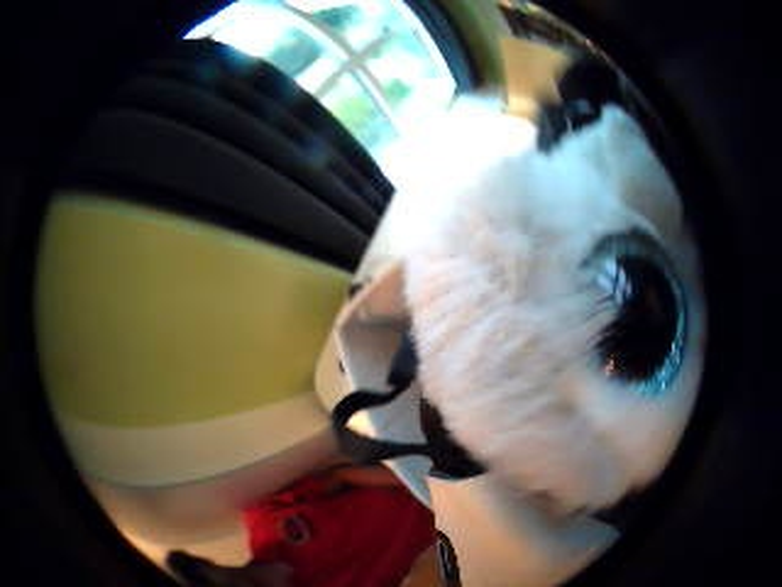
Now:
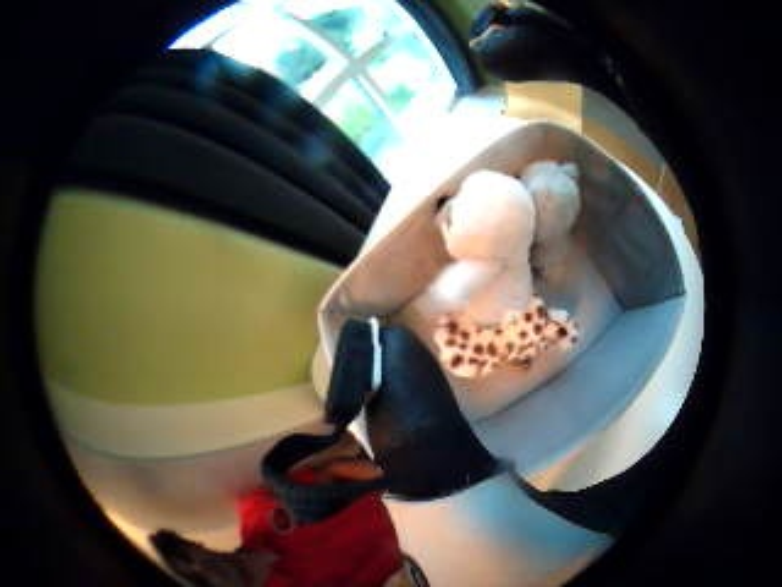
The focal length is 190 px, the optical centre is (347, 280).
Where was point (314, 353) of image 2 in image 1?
[318, 360]
